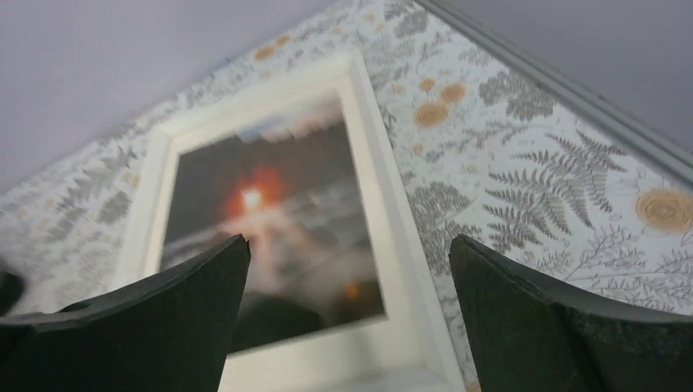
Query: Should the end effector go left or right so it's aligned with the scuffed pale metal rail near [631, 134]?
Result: Right
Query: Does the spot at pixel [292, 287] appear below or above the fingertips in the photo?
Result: Below
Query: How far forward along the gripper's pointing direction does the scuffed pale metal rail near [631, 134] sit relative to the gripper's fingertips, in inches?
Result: 7.2 inches
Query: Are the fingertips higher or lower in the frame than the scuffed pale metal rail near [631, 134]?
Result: Lower
